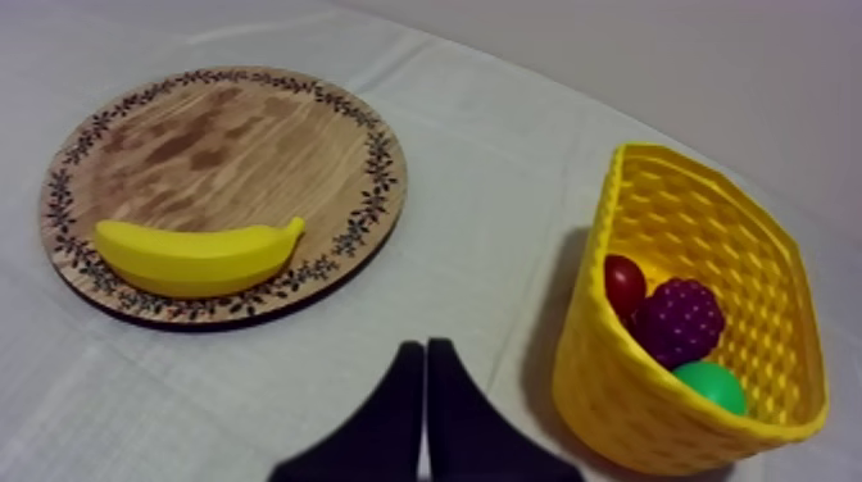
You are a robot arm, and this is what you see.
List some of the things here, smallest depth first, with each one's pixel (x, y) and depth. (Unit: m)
1. yellow toy banana: [160, 262]; 0.254 m
2. green plastic ball: [715, 382]; 0.272 m
3. red toy fruit: [681, 323]; 0.306 m
4. red toy fruit: [625, 282]; 0.329 m
5. yellow basket: [661, 208]; 0.373 m
6. round wooden board: [221, 148]; 0.379 m

